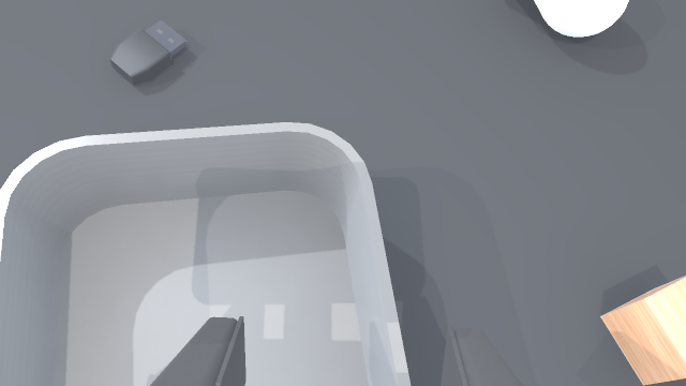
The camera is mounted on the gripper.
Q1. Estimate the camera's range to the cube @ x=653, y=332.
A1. 17.5 cm

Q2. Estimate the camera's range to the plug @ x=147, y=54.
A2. 20.9 cm

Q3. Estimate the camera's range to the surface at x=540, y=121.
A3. 22.8 cm

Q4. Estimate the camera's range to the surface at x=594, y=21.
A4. 22.7 cm

